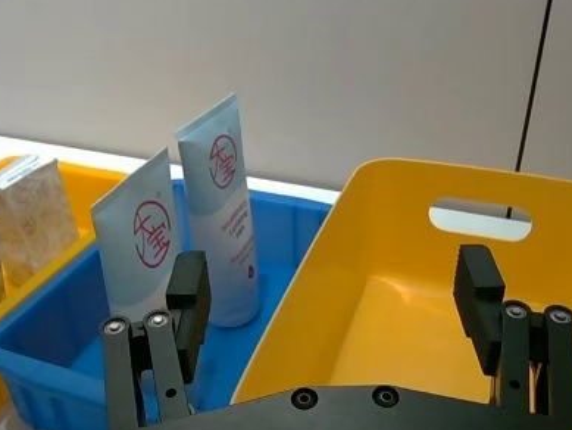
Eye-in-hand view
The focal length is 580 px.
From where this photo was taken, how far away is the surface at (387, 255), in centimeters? ~50.0 centimeters.
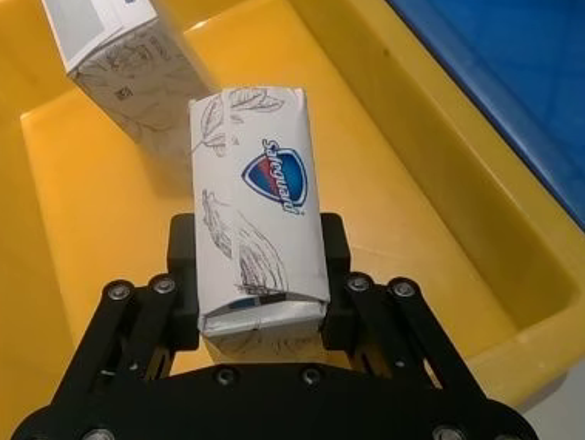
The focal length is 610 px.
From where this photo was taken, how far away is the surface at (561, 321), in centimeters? ~15.6 centimeters.
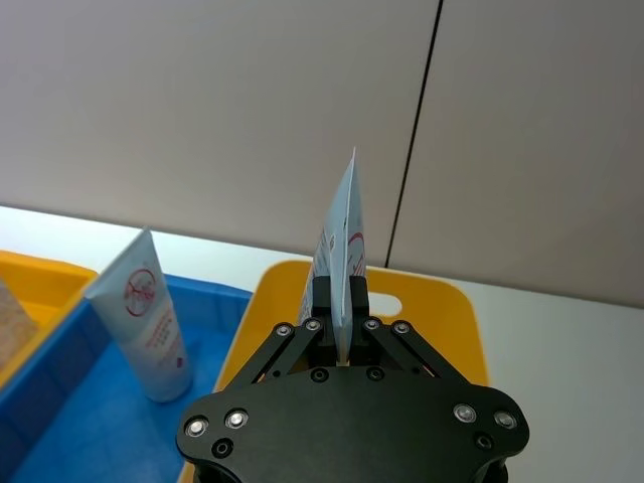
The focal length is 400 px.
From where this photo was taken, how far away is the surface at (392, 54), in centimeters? ~40.0 centimeters.
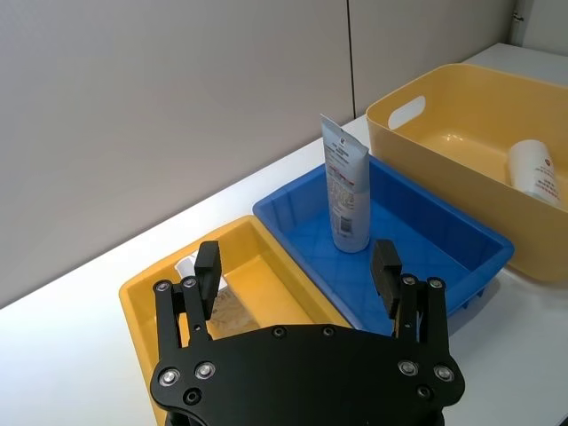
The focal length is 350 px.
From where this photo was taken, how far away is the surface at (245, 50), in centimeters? ~50.2 centimeters.
